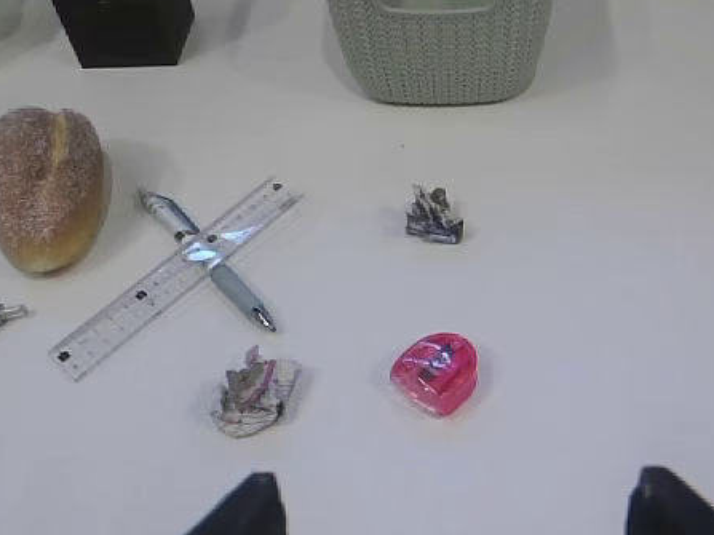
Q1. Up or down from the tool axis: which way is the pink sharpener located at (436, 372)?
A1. Down.

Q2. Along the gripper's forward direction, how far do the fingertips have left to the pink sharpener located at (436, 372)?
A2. About 238 mm.

